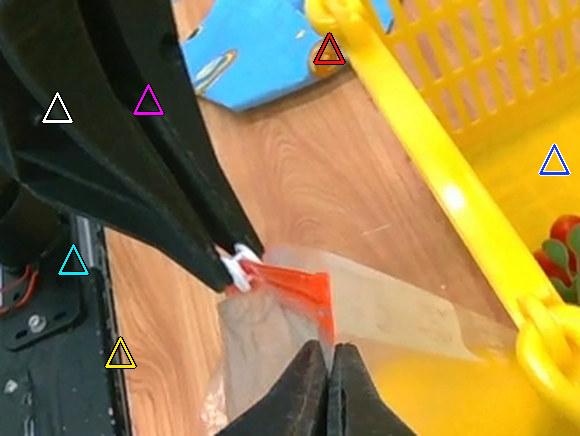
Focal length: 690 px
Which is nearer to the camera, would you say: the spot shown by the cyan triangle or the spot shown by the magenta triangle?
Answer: The spot shown by the magenta triangle
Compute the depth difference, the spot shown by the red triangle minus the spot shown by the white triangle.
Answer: 38.9 cm
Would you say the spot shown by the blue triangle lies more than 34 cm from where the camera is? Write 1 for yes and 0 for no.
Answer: 1
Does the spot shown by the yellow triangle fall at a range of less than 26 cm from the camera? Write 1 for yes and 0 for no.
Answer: 0
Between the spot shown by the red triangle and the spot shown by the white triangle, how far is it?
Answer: 41.5 cm
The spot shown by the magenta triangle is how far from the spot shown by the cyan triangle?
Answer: 41.1 cm
